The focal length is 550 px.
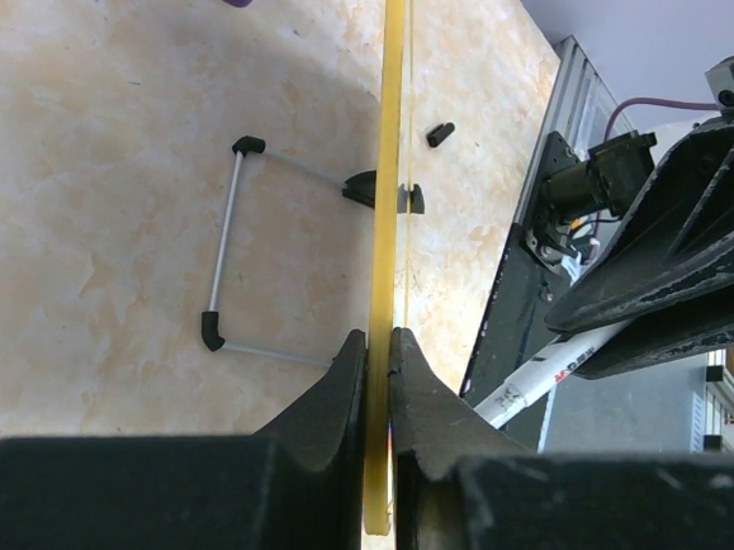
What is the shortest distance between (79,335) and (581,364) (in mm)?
269

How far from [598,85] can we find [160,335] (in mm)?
785

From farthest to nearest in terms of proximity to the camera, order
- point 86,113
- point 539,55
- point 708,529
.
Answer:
point 539,55, point 86,113, point 708,529

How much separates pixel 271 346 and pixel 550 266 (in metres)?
0.383

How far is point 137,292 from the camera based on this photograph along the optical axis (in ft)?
1.094

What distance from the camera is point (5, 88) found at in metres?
0.308

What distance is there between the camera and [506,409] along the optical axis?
6.01 inches

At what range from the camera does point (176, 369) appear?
0.339 metres

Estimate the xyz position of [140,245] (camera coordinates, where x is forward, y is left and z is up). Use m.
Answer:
(0.340, 0.140, 0.018)

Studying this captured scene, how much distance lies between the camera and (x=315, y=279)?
1.379ft

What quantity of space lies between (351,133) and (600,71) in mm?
572

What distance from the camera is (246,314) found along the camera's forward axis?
37.8cm

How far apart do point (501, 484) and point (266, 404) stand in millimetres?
358

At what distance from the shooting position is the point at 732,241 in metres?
0.130

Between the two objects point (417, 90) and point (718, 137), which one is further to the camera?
point (417, 90)

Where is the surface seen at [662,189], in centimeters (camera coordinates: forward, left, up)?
(17.0, -9.3, 2.7)

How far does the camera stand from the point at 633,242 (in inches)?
6.54

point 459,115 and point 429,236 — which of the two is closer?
point 429,236

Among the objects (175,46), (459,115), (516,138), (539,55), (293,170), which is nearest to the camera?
(175,46)

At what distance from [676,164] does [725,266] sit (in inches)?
2.03

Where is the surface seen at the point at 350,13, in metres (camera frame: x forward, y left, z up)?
(0.509, 0.015, 0.245)

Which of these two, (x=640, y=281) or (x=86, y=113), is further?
(x=86, y=113)

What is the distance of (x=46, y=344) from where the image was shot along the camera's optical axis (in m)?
0.297
